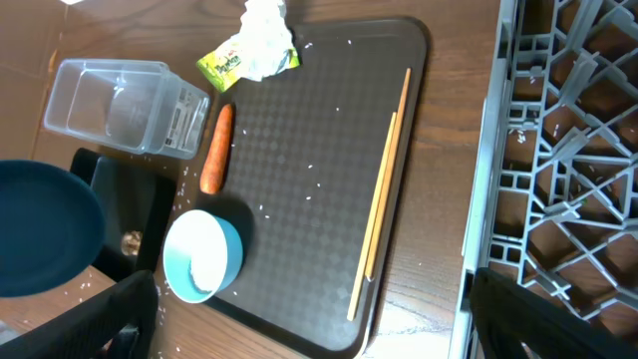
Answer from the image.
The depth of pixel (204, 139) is 0.518 m.
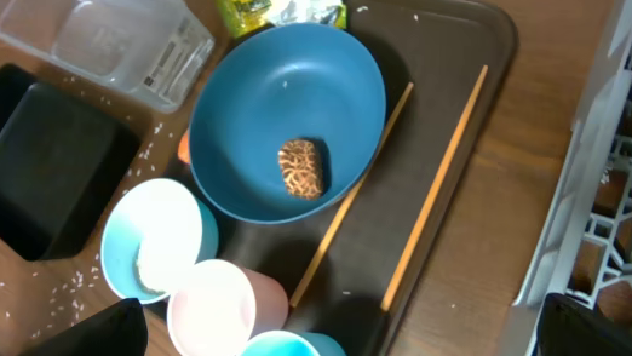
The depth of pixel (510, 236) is 0.314 m.
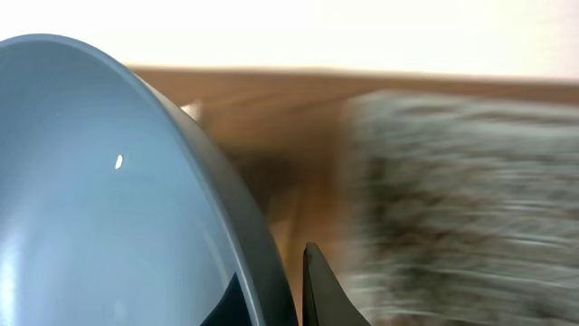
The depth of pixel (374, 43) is 0.505 m.
